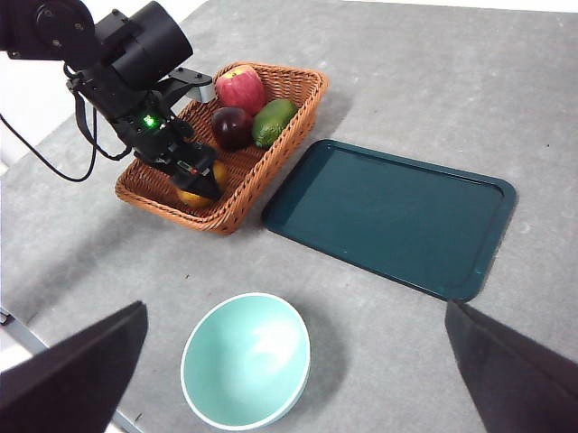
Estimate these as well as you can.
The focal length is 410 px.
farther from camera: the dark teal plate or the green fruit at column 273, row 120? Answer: the green fruit
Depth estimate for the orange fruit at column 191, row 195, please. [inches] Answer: 20.4in
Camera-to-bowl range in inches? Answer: 16.1in
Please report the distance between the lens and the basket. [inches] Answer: 19.9in
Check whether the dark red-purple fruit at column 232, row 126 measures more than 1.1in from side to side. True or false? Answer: true
